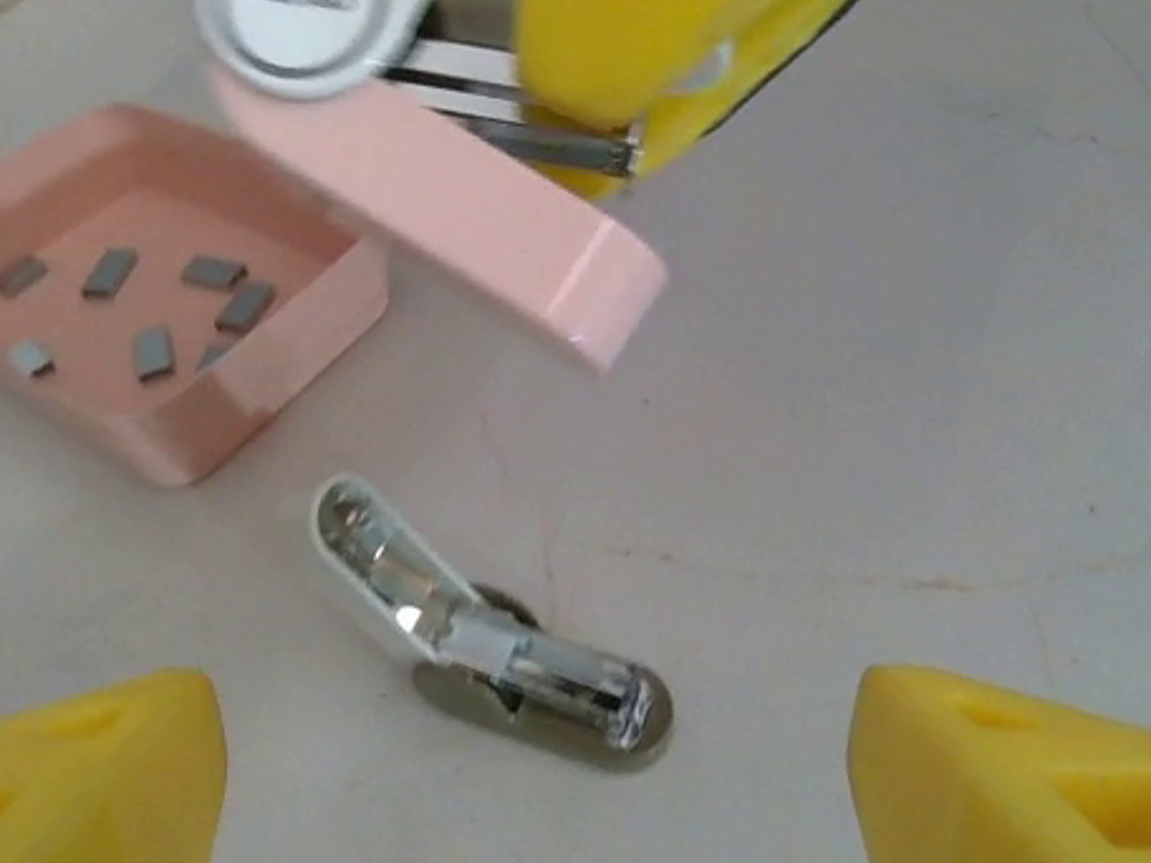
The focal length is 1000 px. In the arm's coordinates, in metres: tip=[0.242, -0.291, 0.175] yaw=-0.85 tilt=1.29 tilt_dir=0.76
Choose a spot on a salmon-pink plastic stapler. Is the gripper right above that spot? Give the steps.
Salmon-pink plastic stapler: at (468, 213)
Going straight down, the gripper lands: below the image
Error right in the image ≈ -0.006 m
Error up in the image ≈ 0.053 m
Image right, in the arm's axes = (cos(yaw), sin(yaw)) = (cos(-0.85), sin(-0.85)) = (0.660, -0.751)
Image up, in the arm's axes = (-sin(yaw), cos(yaw)) = (0.751, 0.660)
Move = error right × image right + error up × image up = -0.006 × (0.660, -0.751) + 0.053 × (0.751, 0.660) = (0.036, 0.039) m
Target = tip + move = (0.242, -0.291) + (0.036, 0.039) = (0.278, -0.252) m
Length of the move = √(0.036² + 0.039²) = 0.053 m
Lined up (within 0.02 m)? 0.053 ≥ 0.02, so no
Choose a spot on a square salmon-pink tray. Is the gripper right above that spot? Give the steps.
Square salmon-pink tray: at (278, 377)
Going straight down, the gripper lands: below the image
Error right in the image ≈ -0.104 m
Error up in the image ≈ 0.200 m
Image right, in the arm's axes = (cos(yaw), sin(yaw)) = (cos(-0.85), sin(-0.85)) = (0.660, -0.751)
Image up, in the arm's axes = (-sin(yaw), cos(yaw)) = (0.751, 0.660)
Move = error right × image right + error up × image up = -0.104 × (0.660, -0.751) + 0.200 × (0.751, 0.660) = (0.082, 0.210) m
Target = tip + move = (0.242, -0.291) + (0.082, 0.210) = (0.324, -0.081) m
Length of the move = √(0.082² + 0.210²) = 0.225 m
Lined up (within 0.02 m)? 0.225 ≥ 0.02, so no
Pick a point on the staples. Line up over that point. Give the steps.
Staples: at (112, 273)
Going straight down, the gripper lands: below the image
Error right in the image ≈ -0.192 m
Error up in the image ≈ 0.280 m
Image right, in the arm's axes = (cos(yaw), sin(yaw)) = (cos(-0.85), sin(-0.85)) = (0.660, -0.751)
Image up, in the arm's axes = (-sin(yaw), cos(yaw)) = (0.751, 0.660)
Move = error right × image right + error up × image up = -0.192 × (0.660, -0.751) + 0.280 × (0.751, 0.660) = (0.084, 0.329) m
Target = tip + move = (0.242, -0.291) + (0.084, 0.329) = (0.326, 0.038) m
Length of the move = √(0.084² + 0.329²) = 0.340 m
Lined up before moving (within 0.02 m)? 0.340 ≥ 0.02, so no
